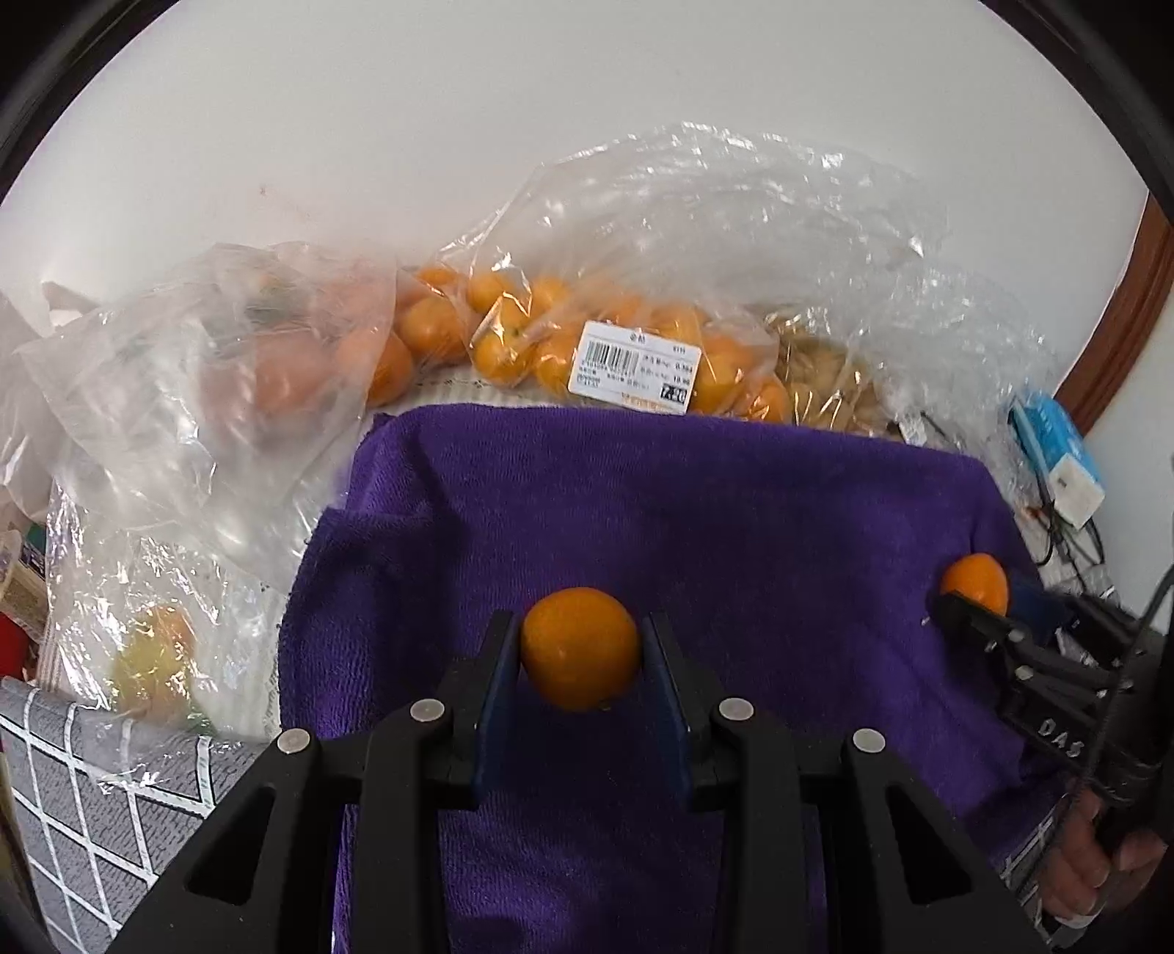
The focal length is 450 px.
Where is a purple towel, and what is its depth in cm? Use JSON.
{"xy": [792, 555], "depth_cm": 17.7}
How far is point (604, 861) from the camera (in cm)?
10.4
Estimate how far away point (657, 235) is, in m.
0.203
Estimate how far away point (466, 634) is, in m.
0.140
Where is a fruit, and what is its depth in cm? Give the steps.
Pixel: (580, 641)
Opposite edges: (528, 673), (633, 620)
Span in the image = √((633 - 528)² + (673 - 620)²) = 118 px
Real span ≈ 3.0 cm
Distance = focal length × real span / span in the image = 450 × 3.0 / 118 = 11.4 cm
